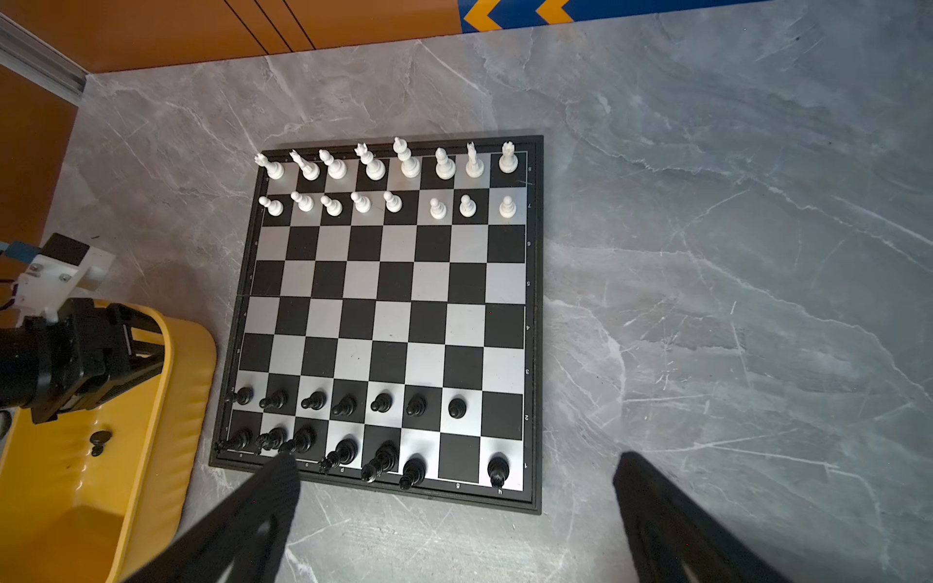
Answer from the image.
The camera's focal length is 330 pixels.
(1) Would the yellow tray at <89, 513> be on the right or left hand side of a person facing the camera head-on?
Solution: right
(2) Does the yellow tray at <89, 513> appear somewhere other than left of the photo's centre?
Solution: no
